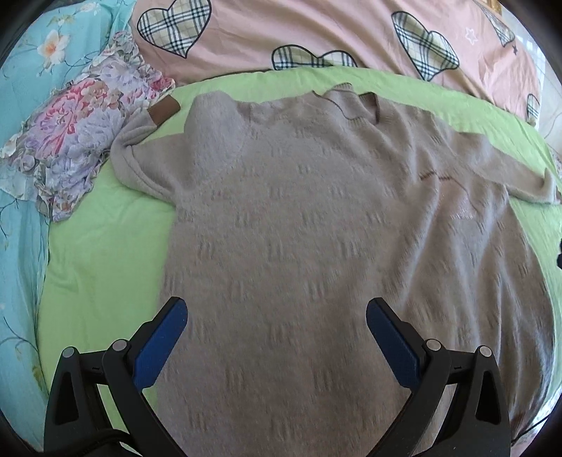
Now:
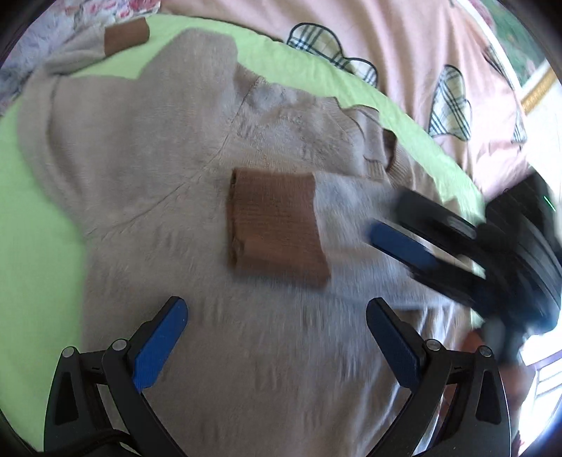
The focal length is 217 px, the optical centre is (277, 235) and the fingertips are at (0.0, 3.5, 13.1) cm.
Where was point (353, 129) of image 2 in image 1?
[327, 104]
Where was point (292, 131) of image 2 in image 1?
[285, 123]
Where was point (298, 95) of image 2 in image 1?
[283, 101]
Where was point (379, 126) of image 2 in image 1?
[354, 93]
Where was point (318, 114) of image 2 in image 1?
[299, 106]
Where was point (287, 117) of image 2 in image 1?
[279, 117]
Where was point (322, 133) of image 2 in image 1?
[304, 116]
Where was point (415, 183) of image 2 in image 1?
[406, 120]
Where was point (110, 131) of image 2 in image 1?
[180, 159]
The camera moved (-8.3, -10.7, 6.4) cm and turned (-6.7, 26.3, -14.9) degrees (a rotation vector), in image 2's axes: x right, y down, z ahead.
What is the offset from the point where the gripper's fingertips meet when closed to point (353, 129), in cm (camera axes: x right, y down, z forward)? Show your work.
In image 1: (327, 104)
Lens distortion: too large to triangulate
Depth ≈ 23.2 cm
Right of the camera ≈ 9.3 cm
Down from the camera ≈ -13.1 cm
Offset = (right, down, depth) - fingertips = (9.3, -13.1, 23.2) - (0.0, 3.5, 13.1) = (9.3, -16.6, 10.1) cm
Between the fingers? no
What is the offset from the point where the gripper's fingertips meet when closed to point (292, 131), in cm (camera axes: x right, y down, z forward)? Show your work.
In image 1: (285, 123)
Lens distortion: small
With the camera's turn undone = (285, 123) rotated by (6.7, -26.3, 14.9) degrees = (216, 73)
Shift in x = 216 - 292 = -76 px
Pixels from centre = 216 - 277 = -61 px
Depth = (focal length · move right - pixels from centre · move ahead) / shift = (217 · (-8.3) - (-61) · 6.4) / (-76) = (-1801.1 - (-390.4)) / (-76) = -1410.7 / (-76) = 18.6 cm
Right of the camera ≈ 1.4 cm
Down from the camera ≈ -9.8 cm
Offset = (right, down, depth) - fingertips = (1.4, -9.8, 18.6) - (0.0, 3.5, 13.1) = (1.4, -13.3, 5.5) cm
Between the fingers? no
